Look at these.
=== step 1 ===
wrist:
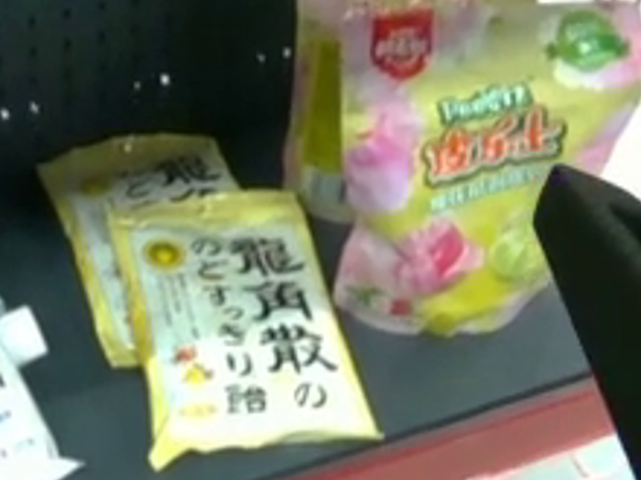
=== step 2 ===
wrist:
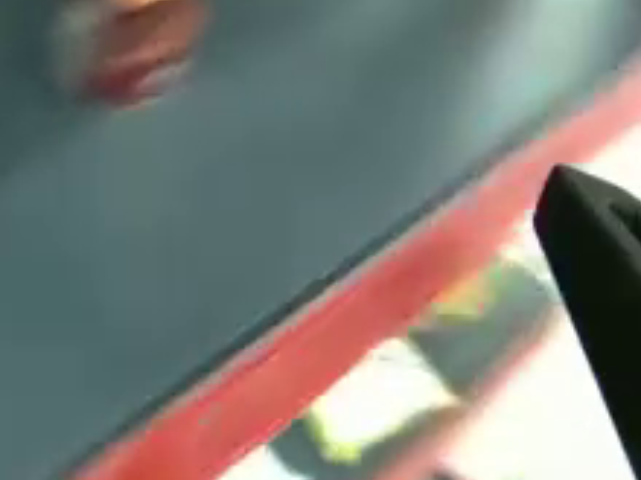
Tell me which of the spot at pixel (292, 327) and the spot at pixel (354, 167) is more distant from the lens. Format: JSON {"answer": "spot at pixel (354, 167)"}
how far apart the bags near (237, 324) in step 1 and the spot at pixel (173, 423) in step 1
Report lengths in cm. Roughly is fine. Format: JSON {"answer_cm": 8}
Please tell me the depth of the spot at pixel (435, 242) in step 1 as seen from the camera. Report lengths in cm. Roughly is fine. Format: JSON {"answer_cm": 59}
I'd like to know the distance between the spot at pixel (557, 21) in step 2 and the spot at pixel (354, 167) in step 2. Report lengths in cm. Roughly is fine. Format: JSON {"answer_cm": 20}
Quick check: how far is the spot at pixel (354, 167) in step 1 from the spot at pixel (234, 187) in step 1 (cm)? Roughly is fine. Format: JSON {"answer_cm": 14}
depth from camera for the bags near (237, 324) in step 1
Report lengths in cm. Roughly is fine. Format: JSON {"answer_cm": 58}
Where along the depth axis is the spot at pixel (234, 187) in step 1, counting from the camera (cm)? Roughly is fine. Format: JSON {"answer_cm": 67}
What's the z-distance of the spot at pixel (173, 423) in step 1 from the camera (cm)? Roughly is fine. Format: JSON {"answer_cm": 53}
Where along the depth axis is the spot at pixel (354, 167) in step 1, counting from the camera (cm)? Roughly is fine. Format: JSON {"answer_cm": 56}
